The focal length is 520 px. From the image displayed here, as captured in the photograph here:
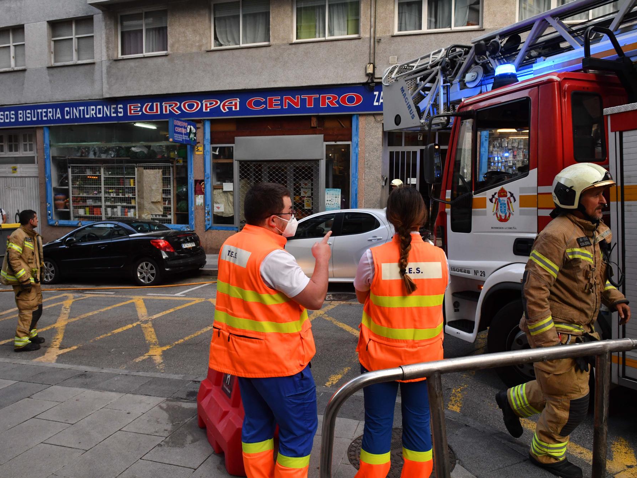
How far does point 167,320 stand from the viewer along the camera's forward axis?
7951mm

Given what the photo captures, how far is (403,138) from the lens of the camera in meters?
14.3

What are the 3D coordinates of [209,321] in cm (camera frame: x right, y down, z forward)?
(-166, 126, 787)

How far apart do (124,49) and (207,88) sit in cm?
361

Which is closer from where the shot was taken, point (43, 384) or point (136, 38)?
point (43, 384)

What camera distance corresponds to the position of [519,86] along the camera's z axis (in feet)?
14.8

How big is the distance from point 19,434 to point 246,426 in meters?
2.16

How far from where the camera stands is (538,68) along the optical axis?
5177 mm

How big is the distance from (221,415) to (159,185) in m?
14.2

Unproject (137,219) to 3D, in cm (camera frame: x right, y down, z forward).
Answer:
(-572, -62, 1633)

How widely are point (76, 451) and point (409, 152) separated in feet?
40.0

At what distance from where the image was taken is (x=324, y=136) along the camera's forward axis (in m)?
14.8

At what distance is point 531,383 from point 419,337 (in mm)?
1256

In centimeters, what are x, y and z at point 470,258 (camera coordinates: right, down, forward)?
(148, 19, 503)

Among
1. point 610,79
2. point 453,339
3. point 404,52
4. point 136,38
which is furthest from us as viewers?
point 136,38

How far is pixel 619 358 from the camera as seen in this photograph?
11.8 ft

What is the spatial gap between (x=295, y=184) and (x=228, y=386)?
11924 millimetres

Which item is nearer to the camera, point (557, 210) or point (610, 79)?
point (557, 210)

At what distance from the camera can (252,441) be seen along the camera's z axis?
2.77m

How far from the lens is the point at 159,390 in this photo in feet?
15.7

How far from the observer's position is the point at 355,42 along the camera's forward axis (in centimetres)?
1419

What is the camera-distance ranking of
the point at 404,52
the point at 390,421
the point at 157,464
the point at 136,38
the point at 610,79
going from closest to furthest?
the point at 390,421 → the point at 157,464 → the point at 610,79 → the point at 404,52 → the point at 136,38

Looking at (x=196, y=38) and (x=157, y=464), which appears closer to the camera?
(x=157, y=464)
